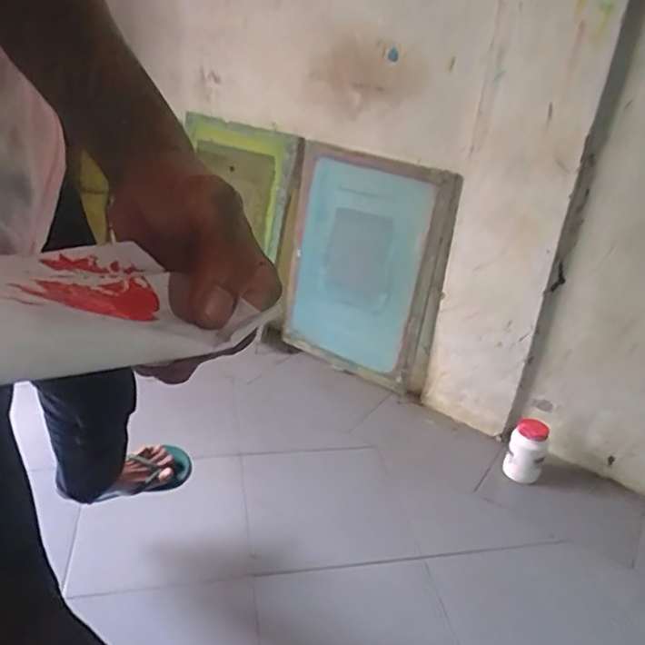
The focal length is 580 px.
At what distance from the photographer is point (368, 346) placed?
190.7 centimetres

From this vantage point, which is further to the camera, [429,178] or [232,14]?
[232,14]

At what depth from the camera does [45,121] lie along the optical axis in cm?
52.1

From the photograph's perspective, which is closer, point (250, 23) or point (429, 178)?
point (429, 178)

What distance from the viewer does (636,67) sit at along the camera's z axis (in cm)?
119.5

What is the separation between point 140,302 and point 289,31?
1751 millimetres

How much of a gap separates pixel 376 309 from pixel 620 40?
3.149ft

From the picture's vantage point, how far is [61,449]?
1.030 meters

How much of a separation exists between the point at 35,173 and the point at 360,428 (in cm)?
153.1

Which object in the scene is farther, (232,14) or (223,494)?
(232,14)

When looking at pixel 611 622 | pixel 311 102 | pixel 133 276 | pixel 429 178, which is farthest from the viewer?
pixel 311 102

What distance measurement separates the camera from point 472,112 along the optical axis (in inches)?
58.08

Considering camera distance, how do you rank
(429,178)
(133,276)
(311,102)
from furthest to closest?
(311,102) > (429,178) > (133,276)

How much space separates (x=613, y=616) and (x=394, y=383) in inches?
34.52

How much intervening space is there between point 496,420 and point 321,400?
1.876 ft

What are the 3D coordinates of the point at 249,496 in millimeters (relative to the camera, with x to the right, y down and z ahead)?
(-194, 461, 1540)

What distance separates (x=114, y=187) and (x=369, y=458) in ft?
5.358

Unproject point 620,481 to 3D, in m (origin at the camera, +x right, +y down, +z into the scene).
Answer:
(0.845, 0.451, 1.645)

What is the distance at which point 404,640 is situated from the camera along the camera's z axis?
1252mm

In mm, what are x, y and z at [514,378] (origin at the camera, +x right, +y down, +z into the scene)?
(558, 162, 1687)

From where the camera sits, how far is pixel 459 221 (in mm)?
1583

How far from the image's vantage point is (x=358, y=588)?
1357 mm

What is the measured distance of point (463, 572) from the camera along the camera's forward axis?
56.19 inches
